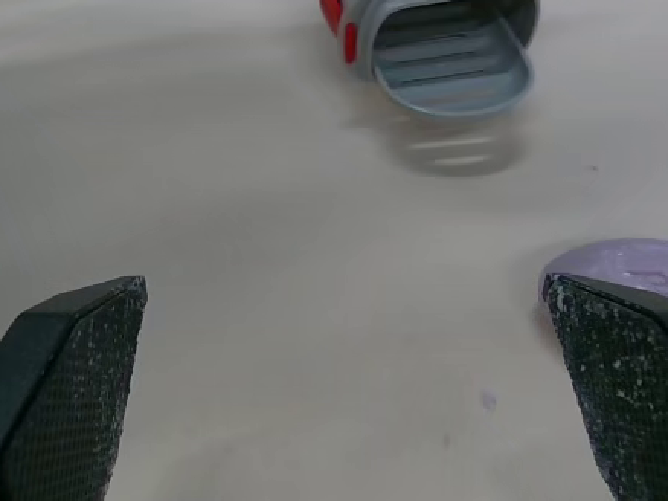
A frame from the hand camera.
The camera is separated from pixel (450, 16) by 0.242 metres.
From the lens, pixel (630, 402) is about 0.082 metres away.
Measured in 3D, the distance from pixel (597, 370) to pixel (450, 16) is 0.189 metres.
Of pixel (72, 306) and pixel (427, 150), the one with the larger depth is pixel (427, 150).
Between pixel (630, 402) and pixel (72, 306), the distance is 0.076 metres.
